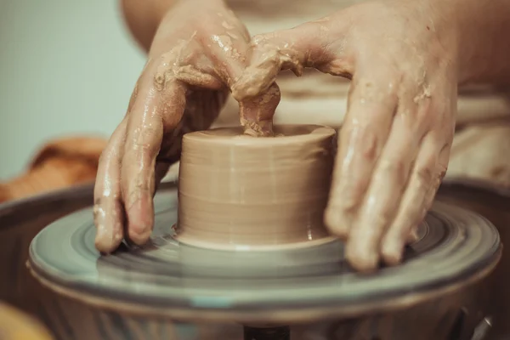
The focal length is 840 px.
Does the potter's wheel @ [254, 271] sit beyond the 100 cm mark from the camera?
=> Nope.
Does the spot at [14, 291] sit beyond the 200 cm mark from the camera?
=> Nope.
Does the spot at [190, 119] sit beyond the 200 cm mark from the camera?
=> Nope.
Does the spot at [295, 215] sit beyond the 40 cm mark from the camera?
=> Yep.
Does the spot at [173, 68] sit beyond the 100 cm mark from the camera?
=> Nope.
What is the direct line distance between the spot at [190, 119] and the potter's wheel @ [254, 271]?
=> They're about 227 mm apart.
